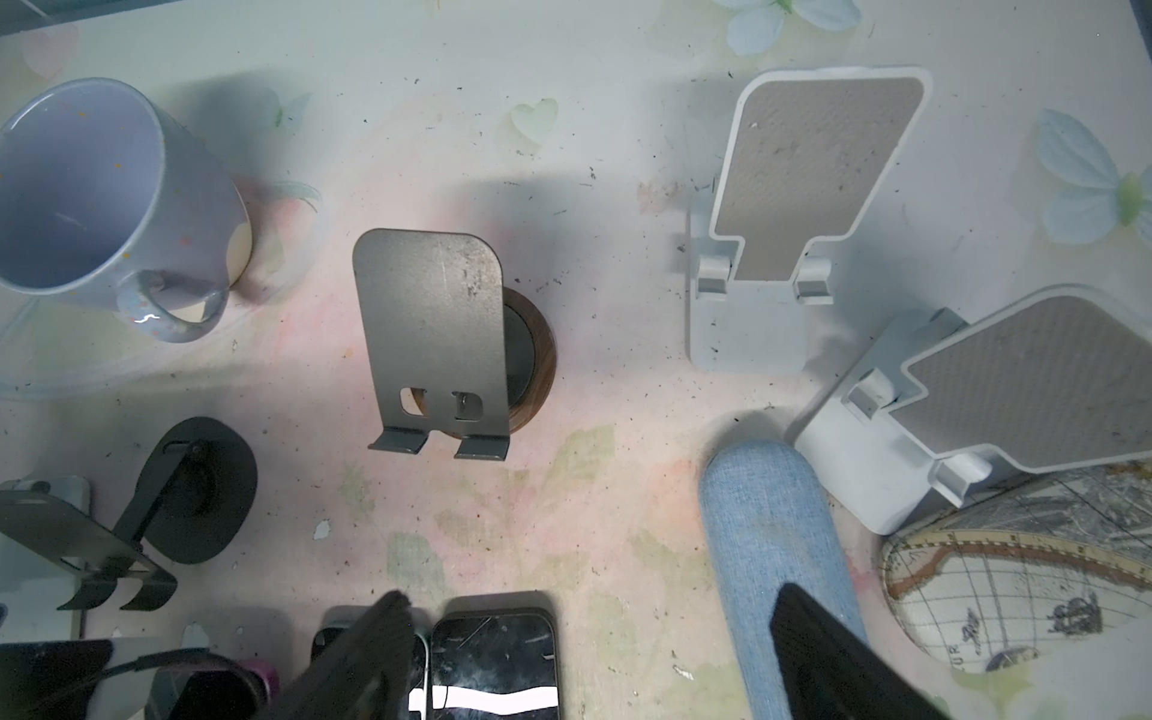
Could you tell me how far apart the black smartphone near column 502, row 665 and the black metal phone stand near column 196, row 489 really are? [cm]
22.0 centimetres.

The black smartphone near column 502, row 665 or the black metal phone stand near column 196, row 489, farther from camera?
The black metal phone stand.

